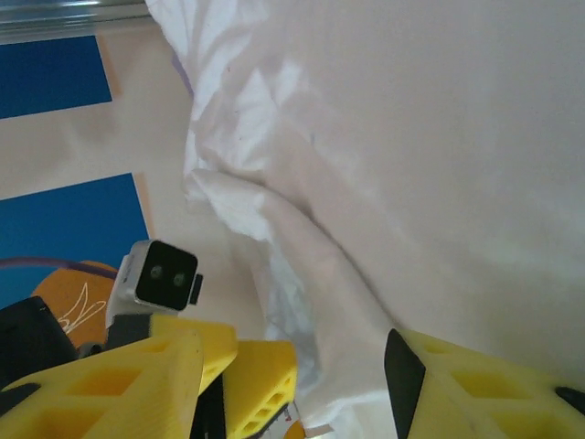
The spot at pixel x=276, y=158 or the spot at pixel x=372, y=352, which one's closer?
The spot at pixel x=372, y=352
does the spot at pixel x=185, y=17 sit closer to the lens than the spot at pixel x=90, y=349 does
Nope
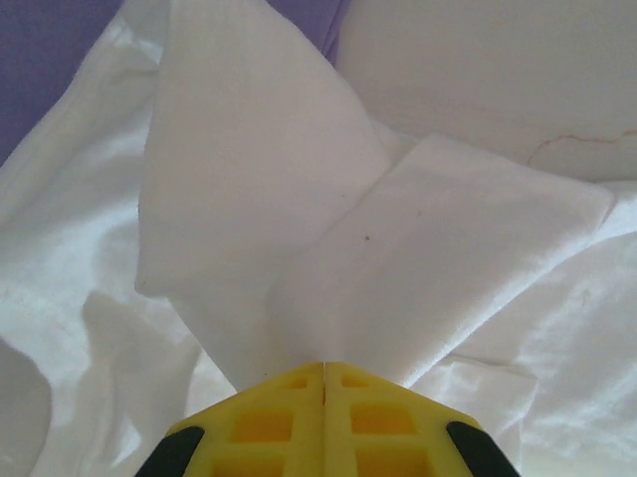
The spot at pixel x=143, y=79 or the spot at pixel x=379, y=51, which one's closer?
The spot at pixel x=143, y=79
